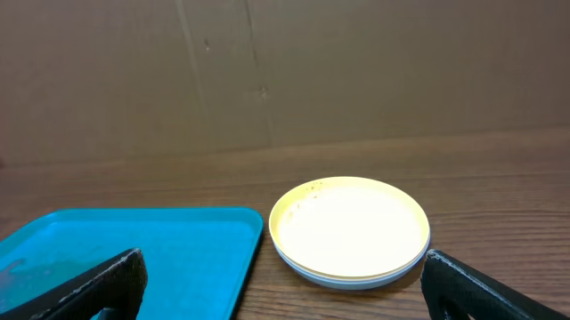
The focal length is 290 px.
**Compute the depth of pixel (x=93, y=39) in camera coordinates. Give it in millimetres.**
624

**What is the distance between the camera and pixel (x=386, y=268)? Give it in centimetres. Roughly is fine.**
30

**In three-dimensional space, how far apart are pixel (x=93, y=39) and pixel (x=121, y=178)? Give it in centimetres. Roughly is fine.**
31

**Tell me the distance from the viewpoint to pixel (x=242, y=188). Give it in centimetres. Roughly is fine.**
51

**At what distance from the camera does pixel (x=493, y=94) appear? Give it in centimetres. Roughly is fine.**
52

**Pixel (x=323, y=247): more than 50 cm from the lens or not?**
no

